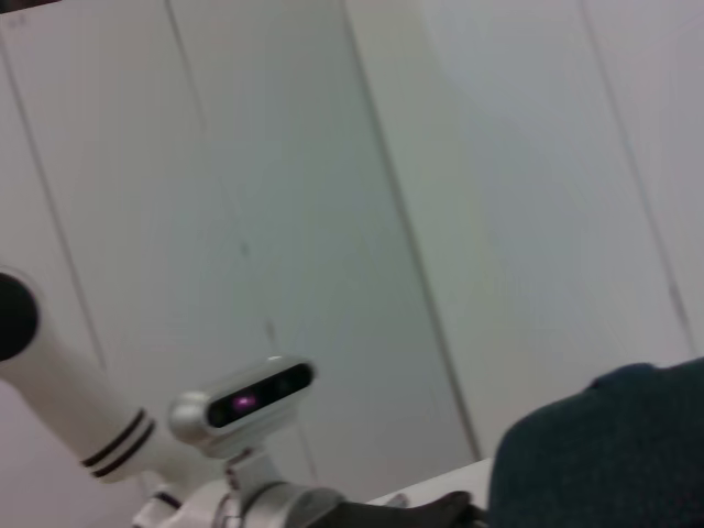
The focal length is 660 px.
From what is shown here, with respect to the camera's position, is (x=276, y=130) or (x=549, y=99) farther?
(x=276, y=130)

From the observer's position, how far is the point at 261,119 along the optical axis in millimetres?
1318

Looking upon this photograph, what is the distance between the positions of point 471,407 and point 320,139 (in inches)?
23.70

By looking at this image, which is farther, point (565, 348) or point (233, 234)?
point (233, 234)

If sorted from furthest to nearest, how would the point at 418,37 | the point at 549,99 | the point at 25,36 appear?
the point at 25,36
the point at 418,37
the point at 549,99

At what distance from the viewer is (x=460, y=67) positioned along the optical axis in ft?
3.067

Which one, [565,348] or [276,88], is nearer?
[565,348]

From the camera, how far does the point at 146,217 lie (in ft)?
4.262

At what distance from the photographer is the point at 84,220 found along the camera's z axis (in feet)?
4.240

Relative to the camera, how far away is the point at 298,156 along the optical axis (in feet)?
4.334

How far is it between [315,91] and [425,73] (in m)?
0.340

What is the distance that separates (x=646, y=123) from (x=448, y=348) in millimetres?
734

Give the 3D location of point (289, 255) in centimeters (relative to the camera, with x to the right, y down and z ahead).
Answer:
(-13.8, -2.1, 131.5)

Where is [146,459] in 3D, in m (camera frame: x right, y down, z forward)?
(-0.150, 0.136, 0.473)

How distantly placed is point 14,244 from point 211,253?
0.371 metres

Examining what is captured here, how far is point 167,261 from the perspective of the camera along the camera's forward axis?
1301mm

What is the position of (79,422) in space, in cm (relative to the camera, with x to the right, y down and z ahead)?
(-19.2, 10.8, 46.1)

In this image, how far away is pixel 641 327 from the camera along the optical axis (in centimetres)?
74.2

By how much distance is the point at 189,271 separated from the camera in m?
1.303

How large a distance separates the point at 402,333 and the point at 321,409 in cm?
21.9

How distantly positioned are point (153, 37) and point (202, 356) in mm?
630

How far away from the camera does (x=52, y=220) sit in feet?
4.233

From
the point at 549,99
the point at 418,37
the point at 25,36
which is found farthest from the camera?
the point at 25,36
